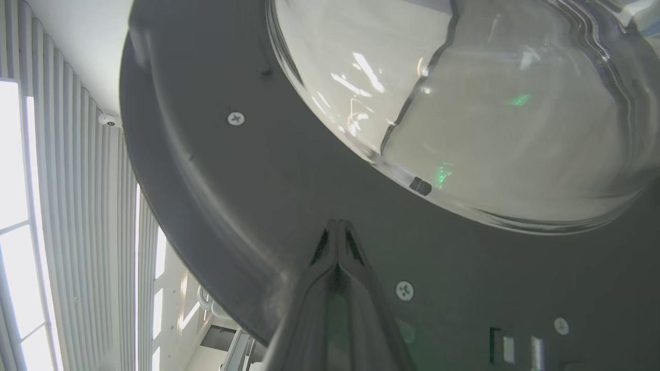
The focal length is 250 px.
Looking at this photo, what's the depth of the point at (284, 155)? (Unit: meters)
0.110
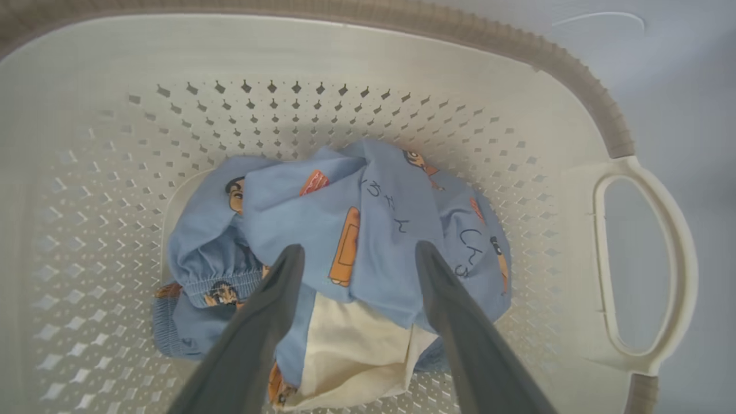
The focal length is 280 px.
Looking at this photo, what's the depth of the point at (402, 391)? (Unit: meters)
0.176
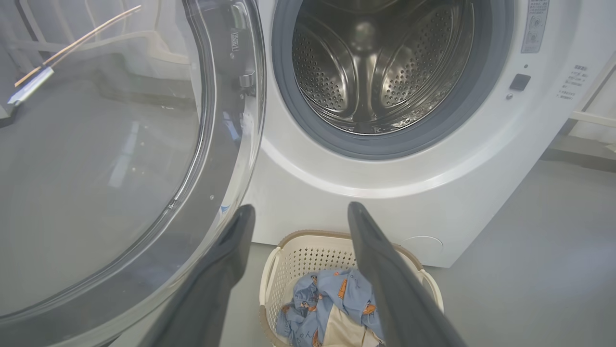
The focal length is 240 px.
Looking at this photo, what's the depth of the point at (557, 74)? (Unit: meters)
0.302
